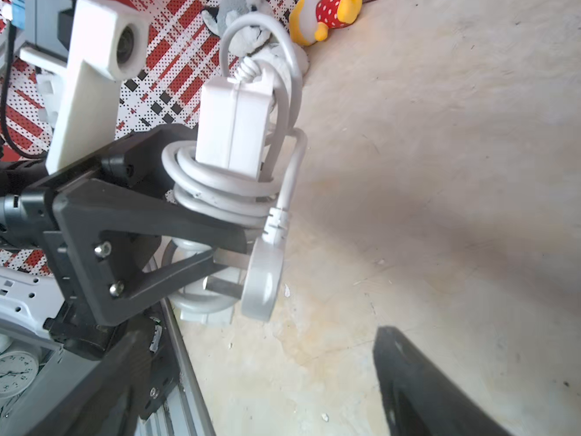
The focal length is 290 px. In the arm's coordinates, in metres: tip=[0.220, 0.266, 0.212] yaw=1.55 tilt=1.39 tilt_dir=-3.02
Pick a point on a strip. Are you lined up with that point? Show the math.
Strip: at (230, 125)
Where the gripper would land if it went straight down: below the image
Offset right in the image ≈ 0.011 m
Offset up in the image ≈ 0.074 m
Image right, in the arm's axes = (cos(yaw), sin(yaw)) = (cos(1.55), sin(1.55)) = (0.021, 1.000)
Image up, in the arm's axes = (-sin(yaw), cos(yaw)) = (-1.000, 0.021)
Move = offset right × image right + offset up × image up = 0.011 × (0.021, 1.000) + 0.074 × (-1.000, 0.021) = (-0.074, 0.013) m
Target = tip + move = (0.220, 0.266) + (-0.074, 0.013) = (0.146, 0.279) m
Distance to move = √((-0.074)² + 0.013²) = 0.075 m
Lined up (within 0.02 m)? 0.075 ≥ 0.02, so no
